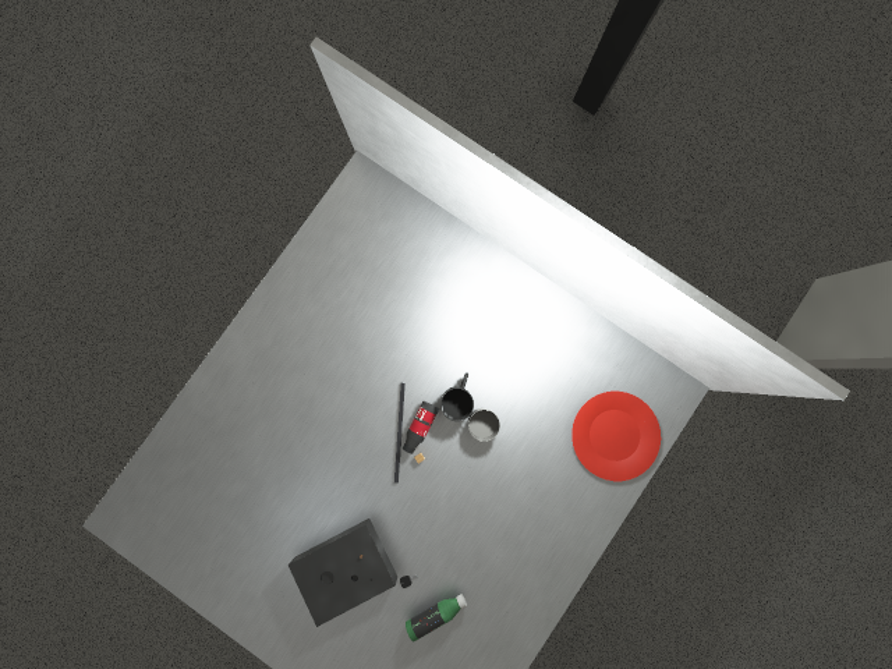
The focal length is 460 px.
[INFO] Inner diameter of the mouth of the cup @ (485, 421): 0.075 meters
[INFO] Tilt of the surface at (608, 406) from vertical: 77 degrees
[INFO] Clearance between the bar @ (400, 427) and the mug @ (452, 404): 0.094 meters
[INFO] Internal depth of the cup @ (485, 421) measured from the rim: 0.052 meters
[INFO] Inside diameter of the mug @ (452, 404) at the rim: 0.076 meters
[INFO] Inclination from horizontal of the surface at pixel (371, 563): 0 degrees
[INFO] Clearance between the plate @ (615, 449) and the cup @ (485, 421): 0.187 meters
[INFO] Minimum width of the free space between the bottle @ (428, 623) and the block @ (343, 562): 0.096 meters
